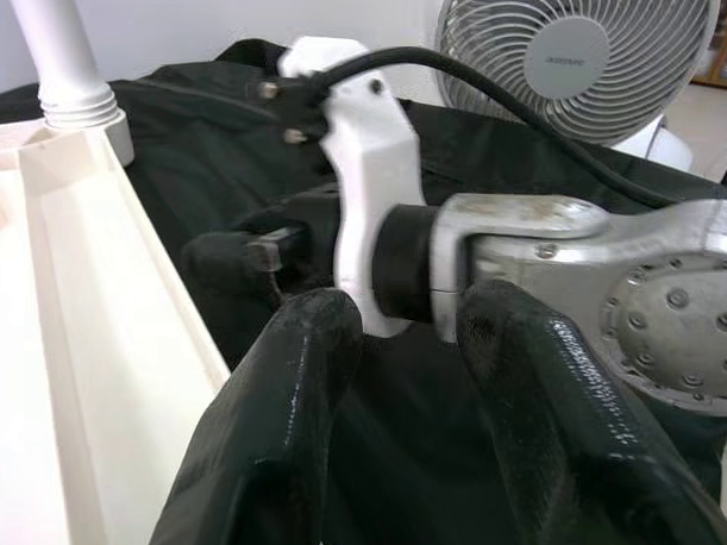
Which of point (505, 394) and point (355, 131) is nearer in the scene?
point (505, 394)

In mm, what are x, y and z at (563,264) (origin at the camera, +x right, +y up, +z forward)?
(62, 2, 147)

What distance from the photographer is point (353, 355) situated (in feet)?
0.315

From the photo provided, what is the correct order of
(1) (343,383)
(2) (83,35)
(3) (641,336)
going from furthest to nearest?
(2) (83,35) → (3) (641,336) → (1) (343,383)

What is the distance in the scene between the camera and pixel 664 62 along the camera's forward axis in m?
0.455

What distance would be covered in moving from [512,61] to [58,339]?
0.467m

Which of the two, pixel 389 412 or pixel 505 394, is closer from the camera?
pixel 505 394

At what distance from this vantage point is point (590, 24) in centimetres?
44.6

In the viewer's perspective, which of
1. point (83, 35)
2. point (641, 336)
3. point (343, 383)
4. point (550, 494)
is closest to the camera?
point (550, 494)

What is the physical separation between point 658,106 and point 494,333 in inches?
20.62

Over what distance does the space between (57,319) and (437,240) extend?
160mm

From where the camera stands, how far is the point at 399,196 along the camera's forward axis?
18.2cm

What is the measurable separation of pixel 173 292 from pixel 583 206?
167 millimetres

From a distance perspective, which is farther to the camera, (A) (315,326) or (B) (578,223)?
(B) (578,223)

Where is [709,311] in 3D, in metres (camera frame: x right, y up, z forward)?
(0.097, -0.011, 0.132)

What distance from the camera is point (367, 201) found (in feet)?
0.556

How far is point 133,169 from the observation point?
0.372m

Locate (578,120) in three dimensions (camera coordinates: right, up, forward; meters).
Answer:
(0.235, 0.165, 0.518)

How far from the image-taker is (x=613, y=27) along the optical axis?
0.447 metres

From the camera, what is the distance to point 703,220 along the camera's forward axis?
0.133m

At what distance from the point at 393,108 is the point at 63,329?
16.1 cm

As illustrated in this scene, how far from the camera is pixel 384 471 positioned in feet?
0.571

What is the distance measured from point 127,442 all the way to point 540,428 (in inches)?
5.73
